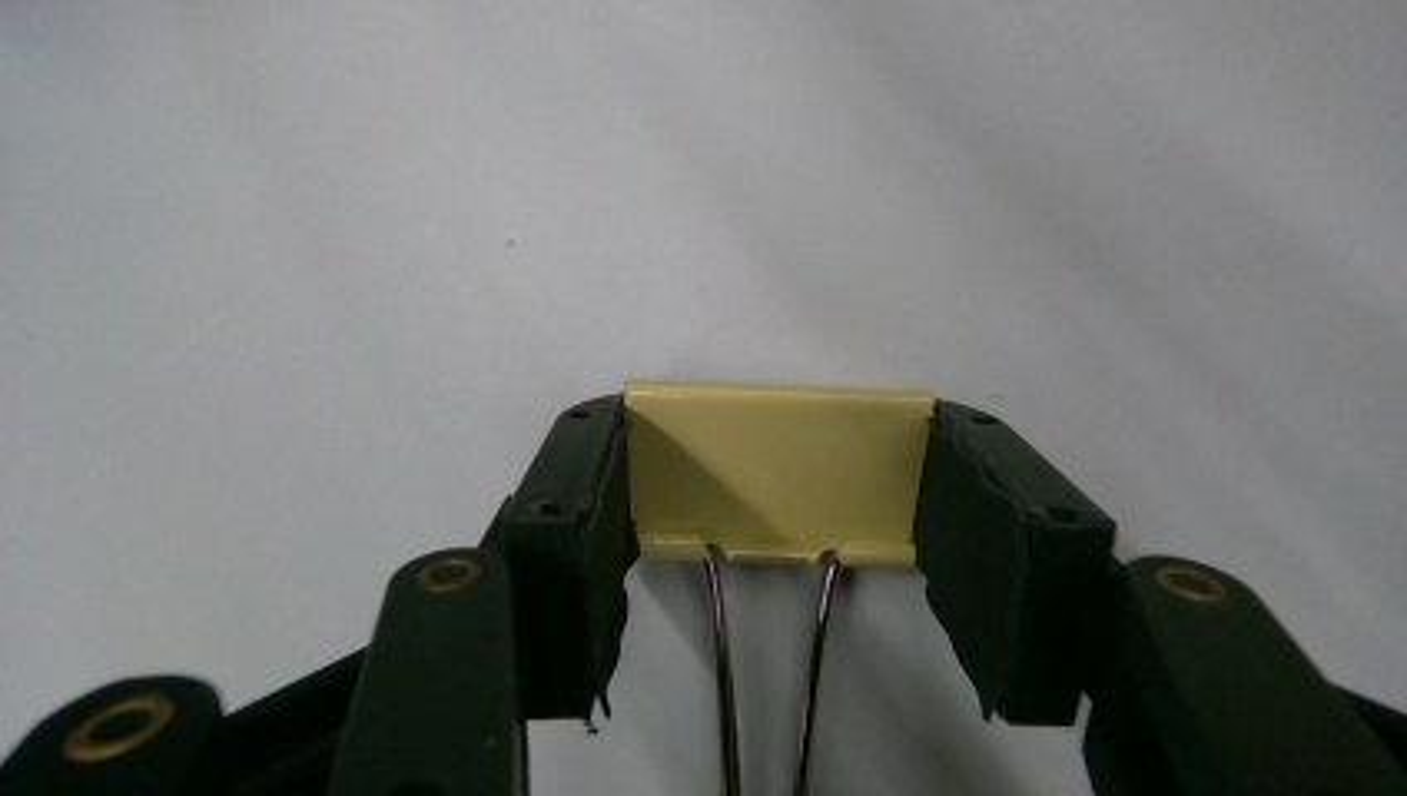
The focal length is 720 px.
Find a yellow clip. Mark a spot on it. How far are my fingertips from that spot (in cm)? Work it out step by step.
Where the fingertips would meet: pixel (760, 440), depth ≈ 11.2 cm
Yellow clip: pixel (774, 469), depth ≈ 8.7 cm
Forward = object depth − fingertip depth = 8.7 − 11.2 = -2.5 cm
Right of the fingertips ≈ 0.0 cm
Down from the fingertips ≈ 0.2 cm
Distance = √(forward² + right² + down²) = √((-2.5)² + 0.0² + 0.2²) = 2.5 cm
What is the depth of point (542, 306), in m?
0.130
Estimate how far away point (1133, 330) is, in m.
0.114
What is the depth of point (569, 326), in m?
0.128
